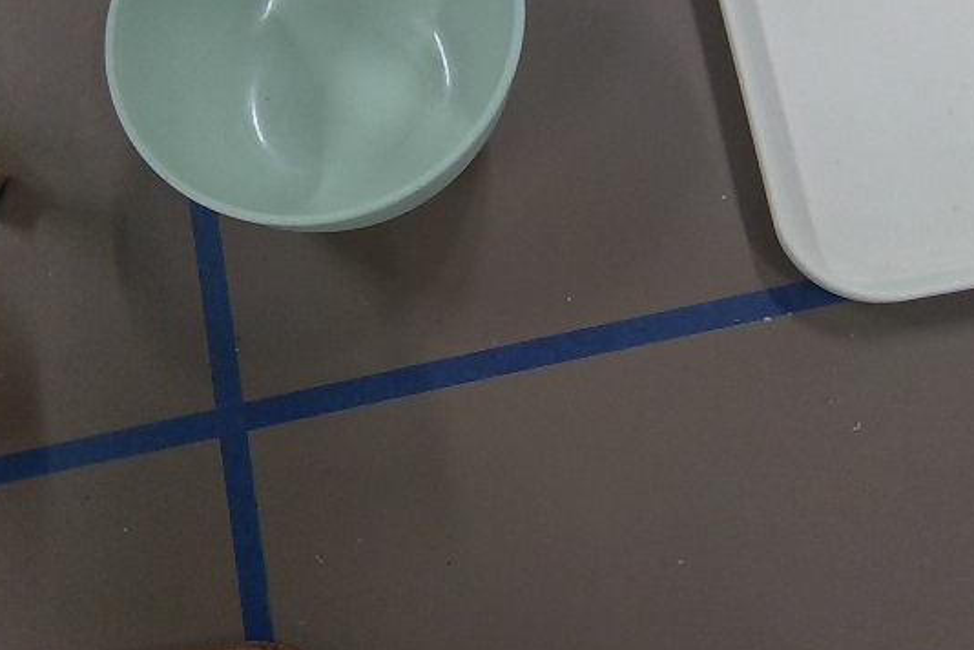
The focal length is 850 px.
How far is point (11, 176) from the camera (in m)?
0.33
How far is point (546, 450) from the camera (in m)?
0.29
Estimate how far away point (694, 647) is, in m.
0.27
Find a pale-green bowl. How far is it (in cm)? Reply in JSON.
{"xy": [314, 22], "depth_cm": 31.5}
